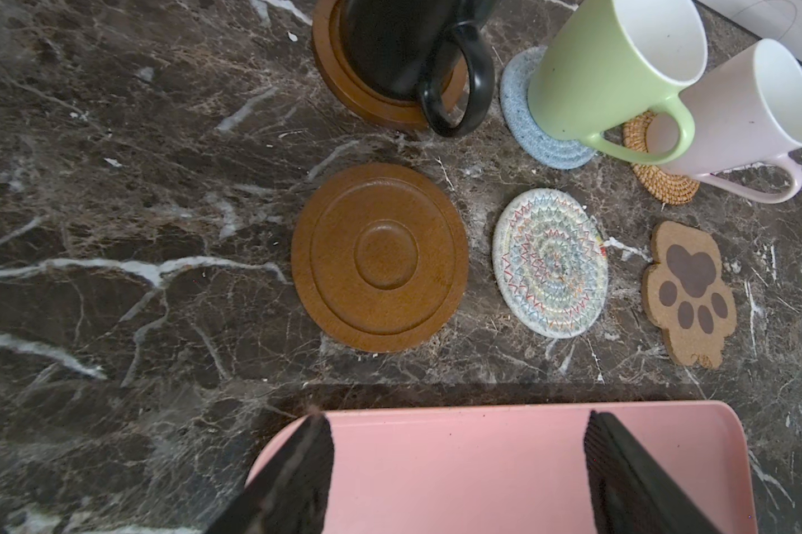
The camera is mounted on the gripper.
In this shot, the vertical image direction of the pink tray at pixel column 450, row 481 with respect to the brown disc at pixel column 379, row 239 is down.
Compared with the brown disc at pixel column 379, row 239, the brown paw coaster at pixel column 688, row 301 sits to the right in the photo.
To place the pink tray at pixel column 450, row 481 at the brown paw coaster at pixel column 688, row 301, the robot would have to move it horizontally to the right in the image.
toward the pink tray at pixel column 450, row 481, the camera-relative depth direction for the brown paw coaster at pixel column 688, row 301: closer
For the pink tray at pixel column 450, row 481 versus the brown paw coaster at pixel column 688, row 301 in the camera frame, the vertical direction is down.
